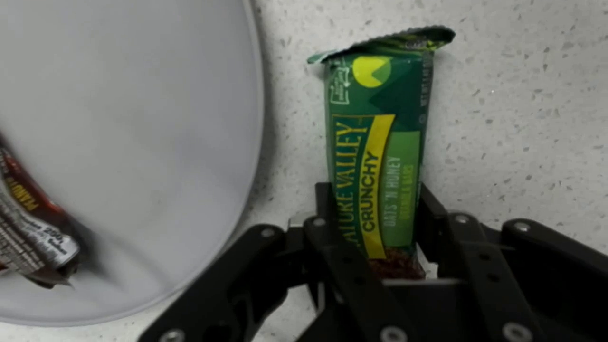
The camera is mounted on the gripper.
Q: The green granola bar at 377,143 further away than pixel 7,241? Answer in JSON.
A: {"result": false}
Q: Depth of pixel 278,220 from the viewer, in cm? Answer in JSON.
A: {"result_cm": 18.1}
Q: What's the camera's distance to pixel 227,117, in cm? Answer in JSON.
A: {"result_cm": 16.0}
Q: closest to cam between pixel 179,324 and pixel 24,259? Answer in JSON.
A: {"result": "pixel 179,324"}
